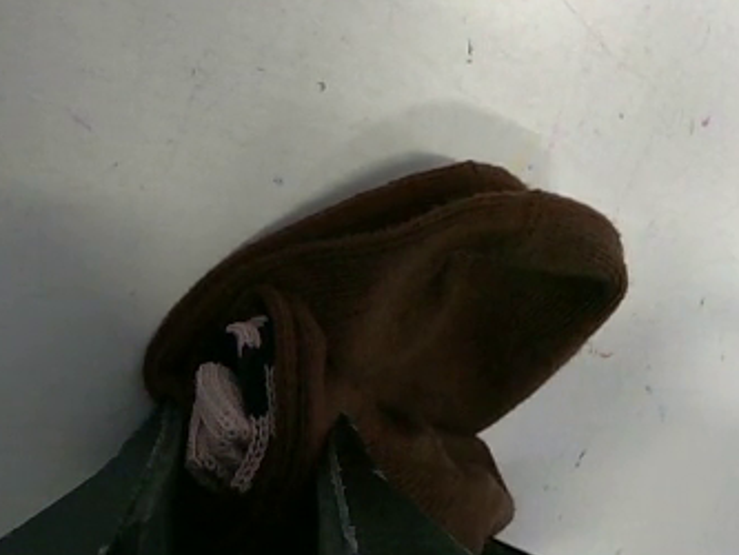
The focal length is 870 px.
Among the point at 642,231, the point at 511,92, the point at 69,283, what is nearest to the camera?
the point at 69,283

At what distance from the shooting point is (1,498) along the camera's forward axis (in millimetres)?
134

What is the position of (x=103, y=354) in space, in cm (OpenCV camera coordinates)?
(-4.3, 1.2, 13.7)

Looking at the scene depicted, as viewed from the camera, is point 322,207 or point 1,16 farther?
point 322,207

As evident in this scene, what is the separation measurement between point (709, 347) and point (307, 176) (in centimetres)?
19.6

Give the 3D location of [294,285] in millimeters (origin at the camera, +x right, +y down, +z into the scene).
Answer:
(-13, 1, 147)

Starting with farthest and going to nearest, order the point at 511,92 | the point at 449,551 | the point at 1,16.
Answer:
1. the point at 511,92
2. the point at 1,16
3. the point at 449,551

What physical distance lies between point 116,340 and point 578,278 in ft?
0.290

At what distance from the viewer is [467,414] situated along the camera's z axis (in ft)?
0.613

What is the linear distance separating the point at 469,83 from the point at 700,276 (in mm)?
135

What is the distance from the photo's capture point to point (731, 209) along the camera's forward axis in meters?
0.269

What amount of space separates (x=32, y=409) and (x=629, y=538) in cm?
25.1

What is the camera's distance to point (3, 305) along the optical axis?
12.2cm

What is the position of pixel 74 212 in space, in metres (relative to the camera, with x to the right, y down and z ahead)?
(-0.043, -0.010, 0.124)

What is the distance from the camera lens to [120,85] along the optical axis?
0.122 m

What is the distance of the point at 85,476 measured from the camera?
143 mm

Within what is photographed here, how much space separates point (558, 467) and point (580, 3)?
0.136 metres

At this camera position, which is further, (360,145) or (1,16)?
(360,145)

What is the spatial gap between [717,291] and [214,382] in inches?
7.88

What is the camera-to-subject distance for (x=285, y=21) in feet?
0.450

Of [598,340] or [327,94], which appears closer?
[327,94]

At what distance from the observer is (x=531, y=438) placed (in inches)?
9.56

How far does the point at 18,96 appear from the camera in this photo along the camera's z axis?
0.113m
